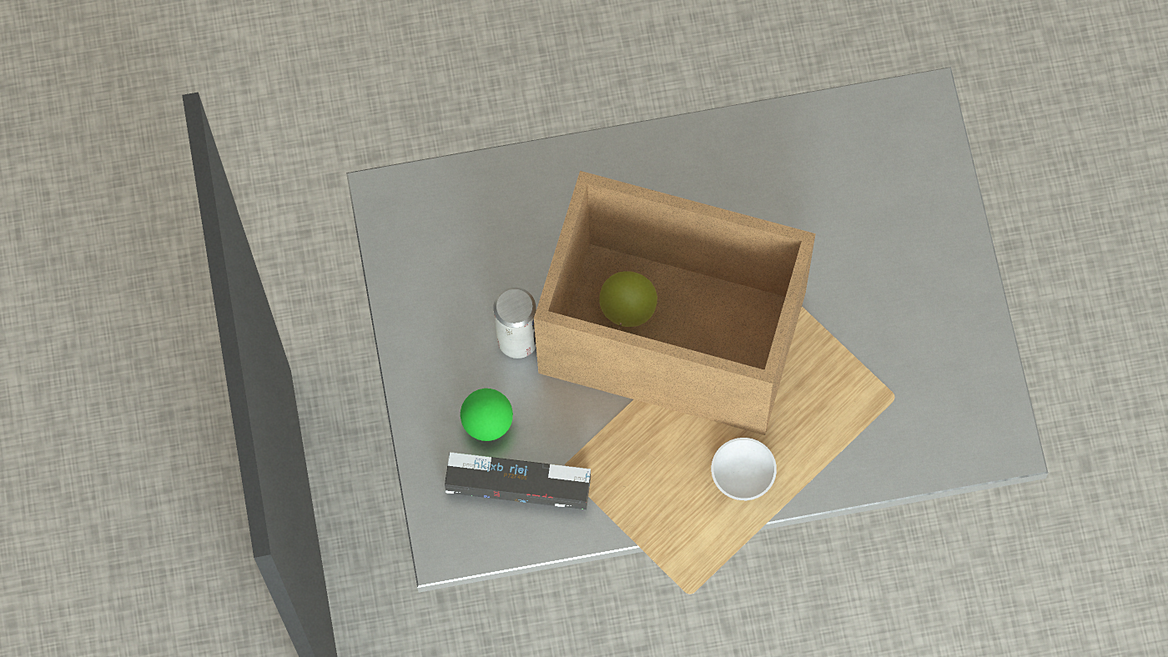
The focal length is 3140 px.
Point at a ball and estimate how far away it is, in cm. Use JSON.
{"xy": [486, 414], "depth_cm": 393.1}
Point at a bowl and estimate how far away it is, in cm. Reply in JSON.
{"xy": [743, 468], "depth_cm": 396.7}
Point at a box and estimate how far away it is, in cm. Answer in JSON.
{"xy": [517, 480], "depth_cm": 393.0}
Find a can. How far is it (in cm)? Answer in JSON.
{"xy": [515, 322], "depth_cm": 389.7}
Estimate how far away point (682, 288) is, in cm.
404.5
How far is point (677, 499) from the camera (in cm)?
396.0
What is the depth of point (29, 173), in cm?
497.3
